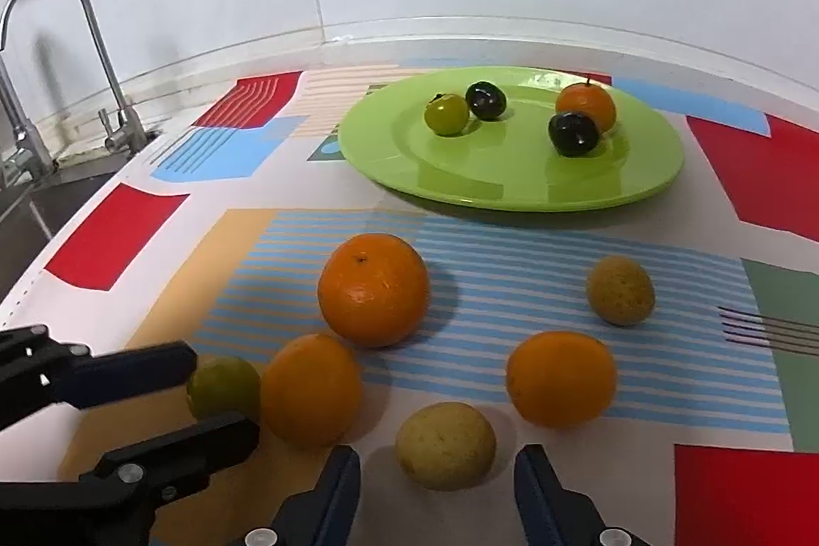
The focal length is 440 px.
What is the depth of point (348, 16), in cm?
33.2
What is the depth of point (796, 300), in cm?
16.7
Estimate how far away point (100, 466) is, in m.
0.088
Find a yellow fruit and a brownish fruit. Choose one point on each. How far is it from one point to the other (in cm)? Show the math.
Yellow fruit: at (447, 445), depth ≈ 11.5 cm
Brownish fruit: at (620, 289), depth ≈ 15.0 cm
Gap in the image plane ≈ 8.0 cm
Depth gap = 15.0 - 11.5 = 3.5 cm
Total distance = √(gap in the image plane² + depth gap²) = √(8.0² + 3.5²) = 8.7 cm
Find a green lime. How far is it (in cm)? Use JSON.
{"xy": [222, 385], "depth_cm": 13.2}
